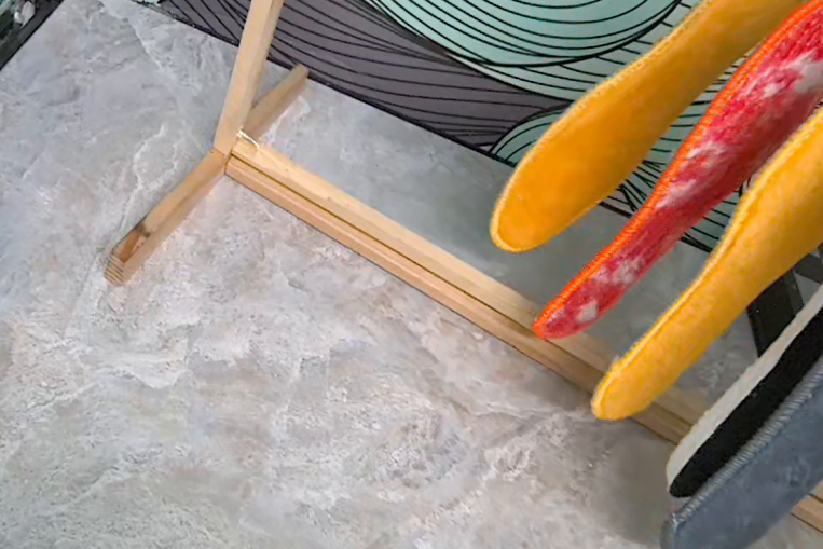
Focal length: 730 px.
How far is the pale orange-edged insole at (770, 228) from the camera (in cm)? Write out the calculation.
Physical size: about 4.3 cm
Endpoints: (741, 200), (802, 258)
Size in the image = sqrt((802 - 741)^2 + (258 - 200)^2) = 84 px
Depth = focal length * physical size / size in the image = 730 * 4.3 / 84 = 37.4 cm
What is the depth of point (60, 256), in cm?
44.5
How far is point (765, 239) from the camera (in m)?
0.36
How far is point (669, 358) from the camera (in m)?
0.40
